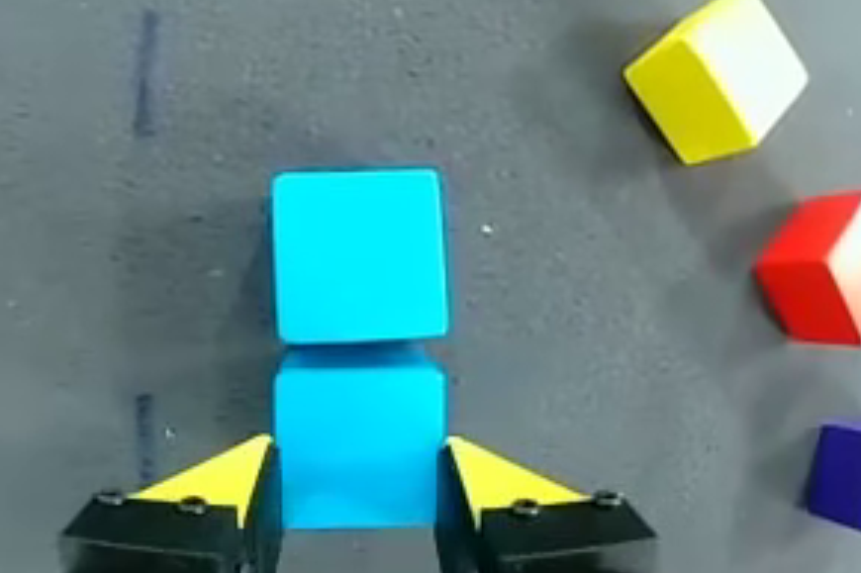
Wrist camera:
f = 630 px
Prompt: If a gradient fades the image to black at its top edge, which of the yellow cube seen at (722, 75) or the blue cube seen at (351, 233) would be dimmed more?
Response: The yellow cube

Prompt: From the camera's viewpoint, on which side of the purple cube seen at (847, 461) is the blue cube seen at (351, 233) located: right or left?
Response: Left

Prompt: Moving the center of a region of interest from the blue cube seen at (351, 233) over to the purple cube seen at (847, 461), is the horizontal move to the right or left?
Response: Right

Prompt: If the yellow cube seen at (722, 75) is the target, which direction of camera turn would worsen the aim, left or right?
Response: Left

